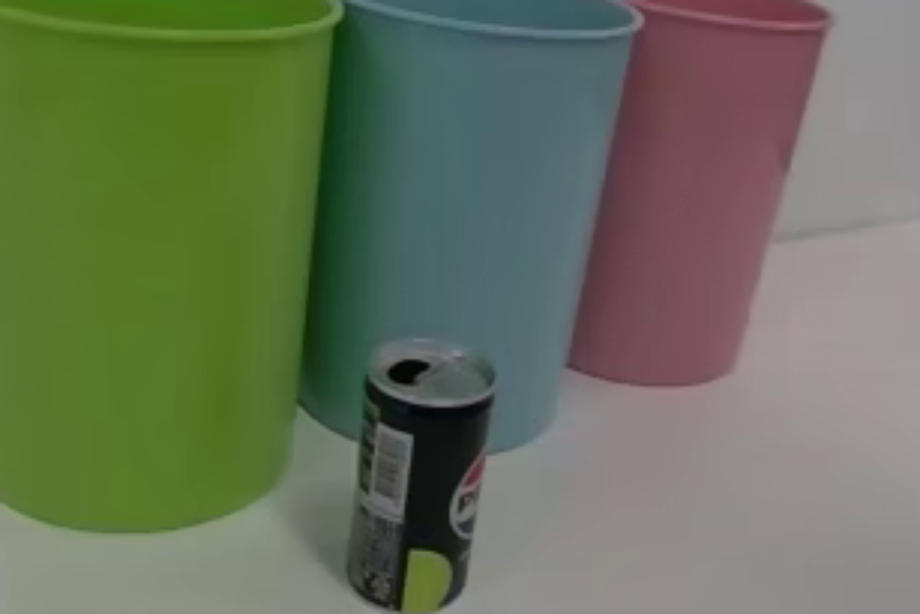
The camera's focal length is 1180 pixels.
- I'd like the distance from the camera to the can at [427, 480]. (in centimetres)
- 46 cm
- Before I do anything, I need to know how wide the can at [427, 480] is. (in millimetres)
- 49 mm
